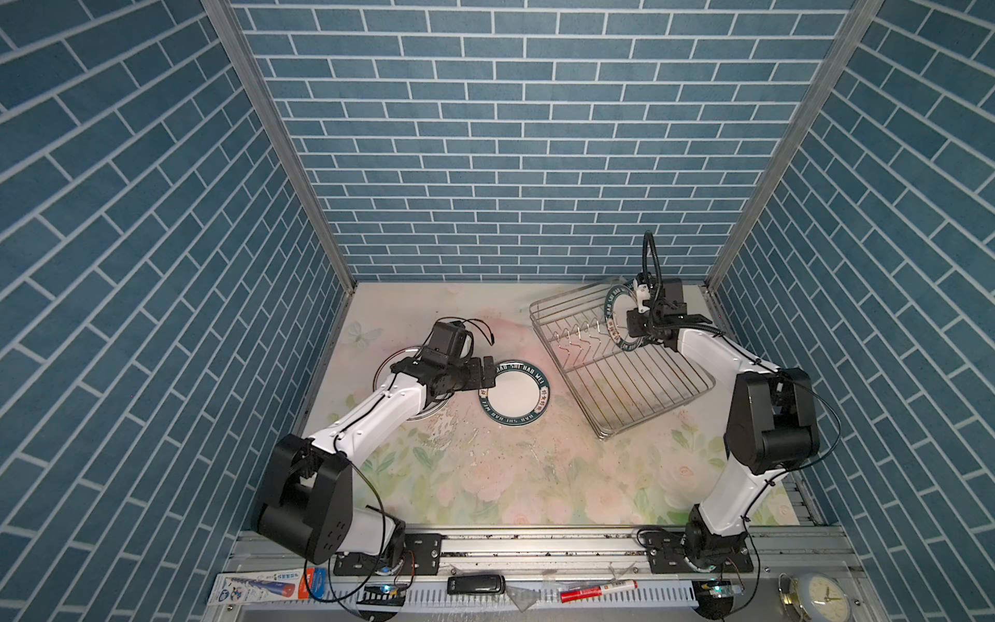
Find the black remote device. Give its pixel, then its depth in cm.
(462, 583), 68.1 cm
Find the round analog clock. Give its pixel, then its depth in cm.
(822, 592), 68.1 cm
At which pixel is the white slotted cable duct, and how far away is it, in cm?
(669, 593), 71.9 cm
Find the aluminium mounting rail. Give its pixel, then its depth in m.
(782, 553), 0.768 m
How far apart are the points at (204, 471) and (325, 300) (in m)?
0.55
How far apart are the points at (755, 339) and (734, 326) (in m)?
0.12
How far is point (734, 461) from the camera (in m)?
0.54
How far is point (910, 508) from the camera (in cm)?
65.0
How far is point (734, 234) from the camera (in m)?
1.12
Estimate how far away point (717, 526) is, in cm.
63.1
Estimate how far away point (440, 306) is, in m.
1.18
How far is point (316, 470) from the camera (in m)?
0.47
